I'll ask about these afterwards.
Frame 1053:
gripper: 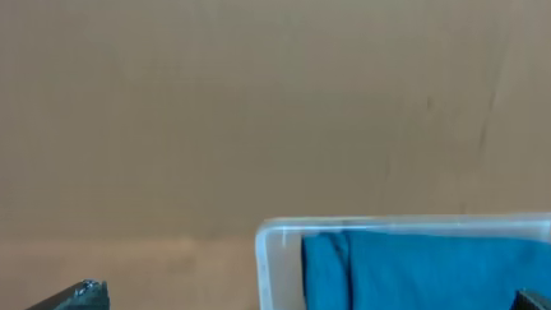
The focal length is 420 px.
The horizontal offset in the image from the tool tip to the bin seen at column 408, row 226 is 4.5 inches right.
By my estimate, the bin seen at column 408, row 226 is 18.3 inches from the camera.
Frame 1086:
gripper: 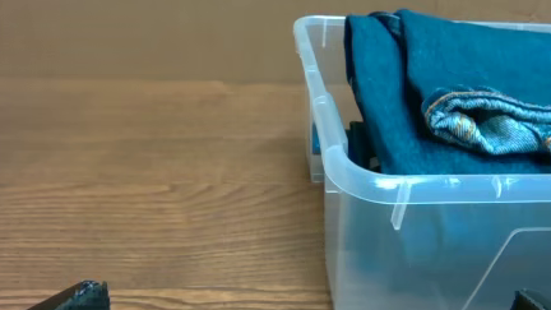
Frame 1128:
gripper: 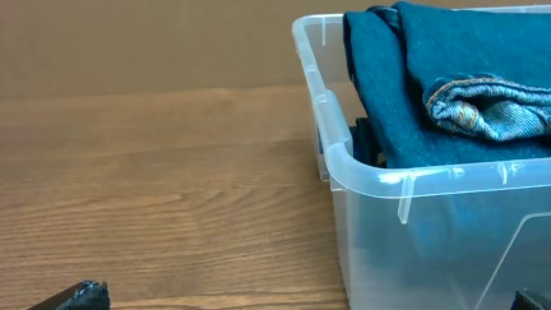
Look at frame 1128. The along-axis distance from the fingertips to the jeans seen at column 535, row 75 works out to 8.9 inches.
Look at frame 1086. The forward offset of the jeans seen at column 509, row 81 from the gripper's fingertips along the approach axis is 9.4 inches.
